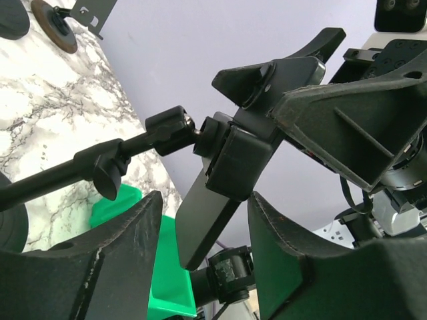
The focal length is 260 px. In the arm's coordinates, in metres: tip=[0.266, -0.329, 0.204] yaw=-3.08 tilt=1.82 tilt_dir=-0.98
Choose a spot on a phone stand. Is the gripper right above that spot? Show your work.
Phone stand: at (230, 160)
Spot straight below the gripper: (204, 196)
Error right in the image ≈ -0.015 m (measured in the arm's xy plane; from this camera angle, the point appears right of the landing spot)
Error up in the image ≈ -0.008 m (measured in the arm's xy plane; from this camera angle, the point appears above the landing spot)
Image right, in the arm's axes = (cos(yaw), sin(yaw)) = (cos(-3.08), sin(-3.08)) = (-0.998, -0.062)
Image up, in the arm's axes = (-sin(yaw), cos(yaw)) = (0.062, -0.998)
Move = error right × image right + error up × image up = -0.015 × (-0.998, -0.062) + (-0.008) × (0.062, -0.998) = (0.014, 0.009) m
New position = tip + move = (0.266, -0.329) + (0.014, 0.009) = (0.280, -0.320) m
Distance to move = √(0.014² + 0.009²) = 0.017 m
Lined up (within 0.02 m)? 0.017 < 0.02, so yes
